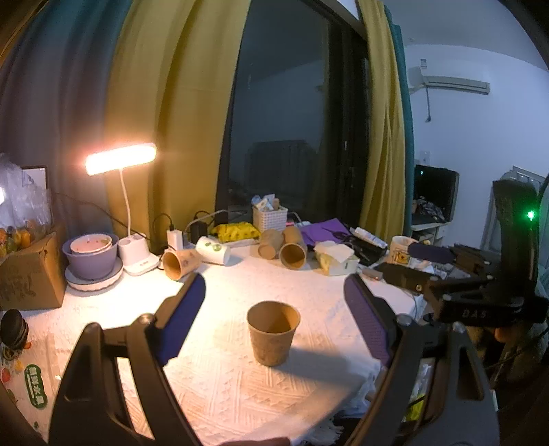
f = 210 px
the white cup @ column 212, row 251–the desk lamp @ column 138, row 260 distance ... 21.5 cm
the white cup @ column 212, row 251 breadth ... 6.2 cm
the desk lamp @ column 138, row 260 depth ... 47.7 cm
